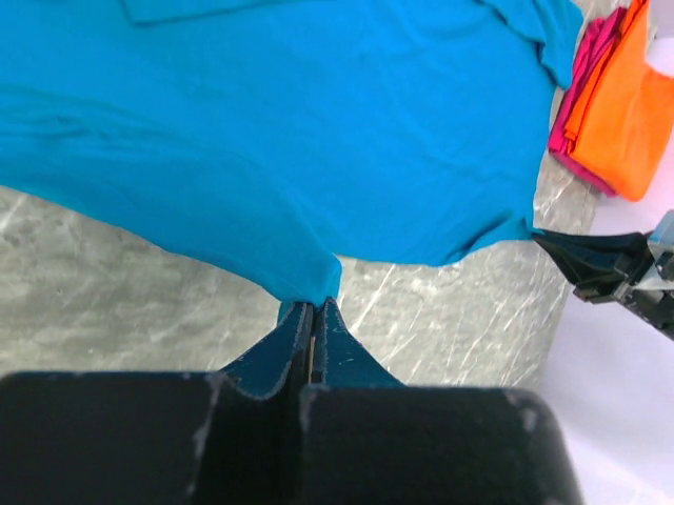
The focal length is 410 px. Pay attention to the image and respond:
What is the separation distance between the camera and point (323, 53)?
12.54 inches

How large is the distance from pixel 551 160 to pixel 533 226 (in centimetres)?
10.3

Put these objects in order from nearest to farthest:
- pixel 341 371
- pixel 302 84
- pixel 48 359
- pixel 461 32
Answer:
1. pixel 341 371
2. pixel 48 359
3. pixel 302 84
4. pixel 461 32

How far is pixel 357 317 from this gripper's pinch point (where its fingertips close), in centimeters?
26.7

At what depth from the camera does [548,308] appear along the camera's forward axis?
0.69 meters

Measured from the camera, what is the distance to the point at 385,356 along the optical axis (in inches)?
17.82

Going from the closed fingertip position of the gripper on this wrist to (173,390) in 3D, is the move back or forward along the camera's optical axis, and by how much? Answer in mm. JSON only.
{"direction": "back", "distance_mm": 116}

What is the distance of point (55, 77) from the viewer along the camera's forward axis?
0.22 meters

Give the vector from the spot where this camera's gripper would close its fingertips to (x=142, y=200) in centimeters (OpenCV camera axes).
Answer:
(-11.7, -5.3, 11.2)

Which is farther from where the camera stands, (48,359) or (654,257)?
(654,257)

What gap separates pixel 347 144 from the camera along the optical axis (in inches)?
13.89

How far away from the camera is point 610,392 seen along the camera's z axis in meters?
0.68

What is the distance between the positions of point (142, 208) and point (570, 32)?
548mm

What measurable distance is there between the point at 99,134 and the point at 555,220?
61.7cm

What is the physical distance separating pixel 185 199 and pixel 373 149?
0.17 m

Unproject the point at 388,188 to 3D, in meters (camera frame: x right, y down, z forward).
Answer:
(0.050, -0.063, 0.393)

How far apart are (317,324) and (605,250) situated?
1.430 feet

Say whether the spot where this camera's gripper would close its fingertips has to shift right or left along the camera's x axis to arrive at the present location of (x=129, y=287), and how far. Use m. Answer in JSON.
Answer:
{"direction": "left", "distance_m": 0.131}

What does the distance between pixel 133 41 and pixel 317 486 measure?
0.920ft

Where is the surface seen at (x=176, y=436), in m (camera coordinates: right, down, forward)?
(-0.012, 0.014, 0.031)

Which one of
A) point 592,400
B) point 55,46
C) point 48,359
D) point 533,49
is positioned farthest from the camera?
point 592,400

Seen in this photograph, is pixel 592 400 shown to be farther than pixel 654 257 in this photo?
Yes

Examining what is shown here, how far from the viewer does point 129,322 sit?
0.912ft

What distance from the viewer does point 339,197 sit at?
1.184ft

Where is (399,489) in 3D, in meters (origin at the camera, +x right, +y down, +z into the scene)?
(0.004, 0.016, 0.029)

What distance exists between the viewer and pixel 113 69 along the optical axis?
238 mm

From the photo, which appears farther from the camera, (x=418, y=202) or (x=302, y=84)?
(x=418, y=202)
